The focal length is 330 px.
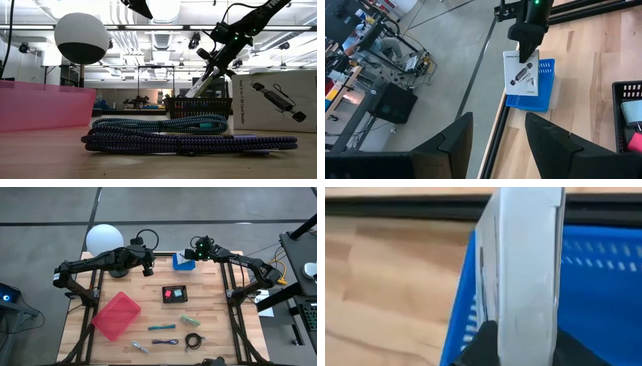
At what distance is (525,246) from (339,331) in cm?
35.1

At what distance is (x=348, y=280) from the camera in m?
0.39

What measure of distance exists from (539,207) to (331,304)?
37.5 cm

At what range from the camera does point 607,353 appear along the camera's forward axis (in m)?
0.22

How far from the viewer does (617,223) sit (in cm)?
23.1

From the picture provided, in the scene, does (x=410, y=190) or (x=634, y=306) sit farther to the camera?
(x=410, y=190)

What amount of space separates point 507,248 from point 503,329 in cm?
2.0

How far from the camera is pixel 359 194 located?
1.295ft

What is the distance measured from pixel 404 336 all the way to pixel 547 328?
0.868 ft

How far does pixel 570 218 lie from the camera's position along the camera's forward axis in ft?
0.82

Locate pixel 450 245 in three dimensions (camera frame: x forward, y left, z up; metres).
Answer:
(0.319, 0.031, 0.030)

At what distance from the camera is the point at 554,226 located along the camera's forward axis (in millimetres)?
82

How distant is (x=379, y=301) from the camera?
355mm

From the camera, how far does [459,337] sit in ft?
0.74

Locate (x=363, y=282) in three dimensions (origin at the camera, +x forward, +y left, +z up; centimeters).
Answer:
(37.7, 13.4, -0.6)

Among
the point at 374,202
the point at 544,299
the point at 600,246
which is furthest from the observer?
the point at 374,202

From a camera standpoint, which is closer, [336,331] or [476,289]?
[476,289]

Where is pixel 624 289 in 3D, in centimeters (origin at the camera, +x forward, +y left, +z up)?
(22.2, -9.5, -0.9)

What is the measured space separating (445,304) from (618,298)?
151 millimetres

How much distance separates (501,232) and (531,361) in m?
0.03

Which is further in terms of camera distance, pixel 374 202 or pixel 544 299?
pixel 374 202

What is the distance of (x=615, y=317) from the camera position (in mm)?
221

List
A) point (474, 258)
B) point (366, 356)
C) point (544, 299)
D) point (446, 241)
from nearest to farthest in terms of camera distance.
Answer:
1. point (544, 299)
2. point (474, 258)
3. point (446, 241)
4. point (366, 356)
